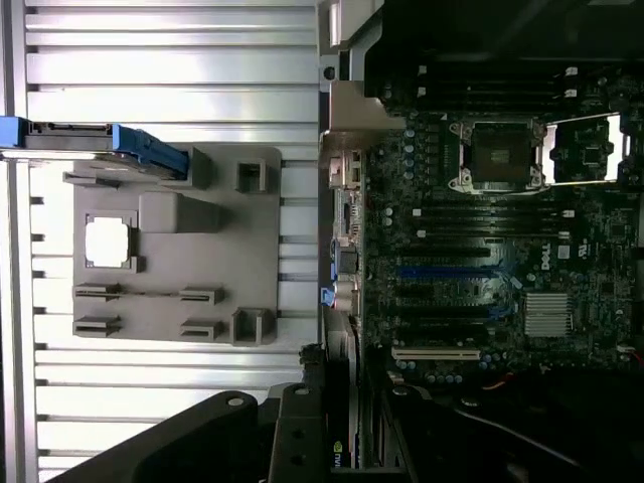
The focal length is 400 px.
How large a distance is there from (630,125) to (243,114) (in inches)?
15.48

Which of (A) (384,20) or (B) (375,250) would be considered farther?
(B) (375,250)

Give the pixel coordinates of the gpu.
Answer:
[347, 393]

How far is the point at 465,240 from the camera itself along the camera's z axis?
39.7cm

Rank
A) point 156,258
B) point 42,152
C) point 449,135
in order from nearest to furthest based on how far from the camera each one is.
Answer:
1. point 42,152
2. point 449,135
3. point 156,258

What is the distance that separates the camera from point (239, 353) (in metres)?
0.43

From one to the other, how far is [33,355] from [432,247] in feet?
1.48

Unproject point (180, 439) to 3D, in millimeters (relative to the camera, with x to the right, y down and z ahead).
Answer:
(-30, 41, 83)

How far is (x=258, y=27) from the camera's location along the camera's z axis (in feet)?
1.35

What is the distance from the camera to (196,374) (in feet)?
1.42

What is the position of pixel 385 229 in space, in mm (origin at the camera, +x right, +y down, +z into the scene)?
(65, -17, 398)

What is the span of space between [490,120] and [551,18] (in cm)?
9.9

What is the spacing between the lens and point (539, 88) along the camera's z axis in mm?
387

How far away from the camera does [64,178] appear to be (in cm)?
38.1

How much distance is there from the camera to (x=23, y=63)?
1.382ft

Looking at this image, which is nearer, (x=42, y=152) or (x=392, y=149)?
(x=42, y=152)

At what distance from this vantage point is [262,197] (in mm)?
415

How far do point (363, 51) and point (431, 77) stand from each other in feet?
0.51
